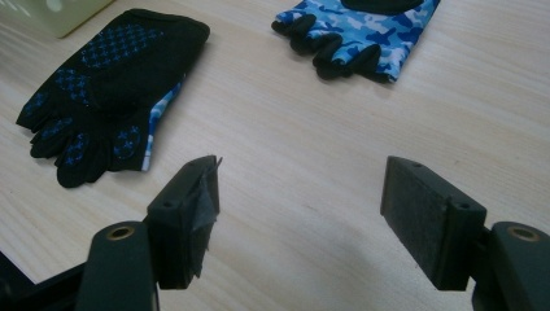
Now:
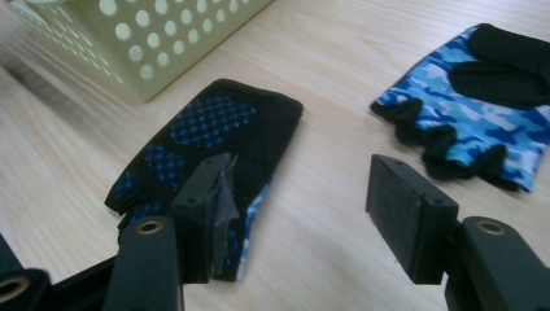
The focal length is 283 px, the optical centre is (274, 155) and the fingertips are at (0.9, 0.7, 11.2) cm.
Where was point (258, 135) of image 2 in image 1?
[163, 49]
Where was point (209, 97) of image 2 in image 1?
[120, 26]
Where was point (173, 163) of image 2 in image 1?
[83, 83]
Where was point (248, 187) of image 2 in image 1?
[150, 91]
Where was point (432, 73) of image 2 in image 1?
out of view
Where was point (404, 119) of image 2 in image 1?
[298, 32]
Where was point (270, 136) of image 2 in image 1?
[175, 52]
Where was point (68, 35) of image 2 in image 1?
out of view
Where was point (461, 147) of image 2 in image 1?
[343, 48]
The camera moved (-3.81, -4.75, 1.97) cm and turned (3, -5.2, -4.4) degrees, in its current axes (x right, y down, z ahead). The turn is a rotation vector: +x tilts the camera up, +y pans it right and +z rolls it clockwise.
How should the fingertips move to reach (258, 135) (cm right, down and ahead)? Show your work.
Match in image 1: (163, 49)
Lens distortion: small
With the camera's turn undone = (163, 49) rotated by (-3, 5.2, 4.4) degrees = (201, 62)
Shift in y = 62 - 135 = -73 px
Pixels from centre = 62 - 155 = -93 px
Depth = (focal length * move down - pixels from centre * move ahead) / shift = (283 * (-4.75) - (-93) * 1.97) / (-73) = (-1344.25 - (-183.21)) / (-73) = -1161.04 / (-73) = 15.9 cm
Right of the camera = (x - centre x) * depth / focal length = (258 - 274) * 15.9 / 283 = -0.9 cm
Down from the camera = (y - centre y) * depth / focal length = (135 - 155) * 15.9 / 283 = -1.1 cm
From the fingertips = (right, down, depth) - fingertips = (-0.9, -1.1, 15.9) - (0.9, 0.7, 11.2) = (-1.8, -1.8, 4.7) cm
Between the fingers? no
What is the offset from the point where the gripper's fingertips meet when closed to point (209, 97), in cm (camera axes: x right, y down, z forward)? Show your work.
Match in image 1: (120, 26)
Lens distortion: small
With the camera's turn undone = (120, 26) rotated by (-3, 5.2, 4.4) degrees = (164, 39)
Shift in y = 39 - 97 = -58 px
Pixels from centre = 39 - 155 = -116 px
Depth = (focal length * move down - pixels from centre * move ahead) / shift = (283 * (-4.75) - (-116) * 1.97) / (-58) = (-1344.25 - (-228.52)) / (-58) = -1115.73 / (-58) = 19.2 cm
Right of the camera = (x - centre x) * depth / focal length = (209 - 274) * 19.2 / 283 = -4.4 cm
Down from the camera = (y - centre y) * depth / focal length = (97 - 155) * 19.2 / 283 = -3.9 cm
From the fingertips = (right, down, depth) - fingertips = (-4.4, -3.9, 19.2) - (0.9, 0.7, 11.2) = (-5.3, -4.6, 8.0) cm
Between the fingers? no
